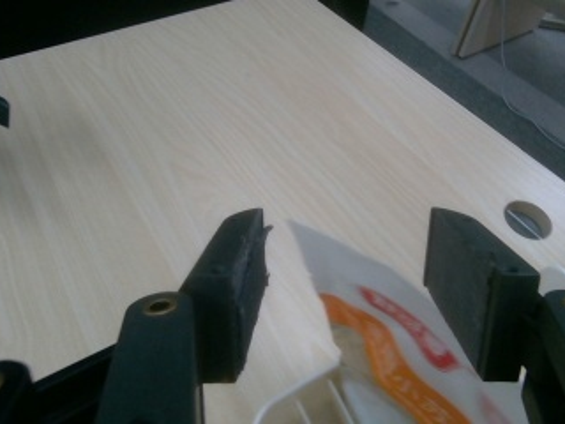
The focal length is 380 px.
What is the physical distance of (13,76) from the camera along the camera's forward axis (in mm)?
495

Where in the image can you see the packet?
(380,333)

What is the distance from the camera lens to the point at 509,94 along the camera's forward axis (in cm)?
147.2

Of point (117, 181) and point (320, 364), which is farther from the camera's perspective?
point (117, 181)

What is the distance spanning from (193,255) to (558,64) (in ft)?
6.353

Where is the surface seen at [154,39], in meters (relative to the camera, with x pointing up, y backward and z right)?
(0.240, -0.546, -0.177)

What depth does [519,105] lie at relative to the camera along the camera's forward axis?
4.711 feet

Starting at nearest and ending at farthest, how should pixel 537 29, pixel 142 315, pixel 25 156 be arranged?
pixel 142 315 < pixel 25 156 < pixel 537 29

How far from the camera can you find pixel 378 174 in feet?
1.346

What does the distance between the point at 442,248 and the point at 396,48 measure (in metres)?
1.771

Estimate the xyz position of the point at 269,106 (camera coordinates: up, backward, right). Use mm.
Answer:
(128, -470, -15)

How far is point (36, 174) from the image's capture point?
1.334ft

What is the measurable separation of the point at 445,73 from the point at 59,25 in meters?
1.413

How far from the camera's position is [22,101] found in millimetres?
469

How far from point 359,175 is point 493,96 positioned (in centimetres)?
137.0

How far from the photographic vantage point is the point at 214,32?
1.835ft

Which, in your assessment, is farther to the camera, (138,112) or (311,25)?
(311,25)

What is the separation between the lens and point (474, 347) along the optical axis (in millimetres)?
76
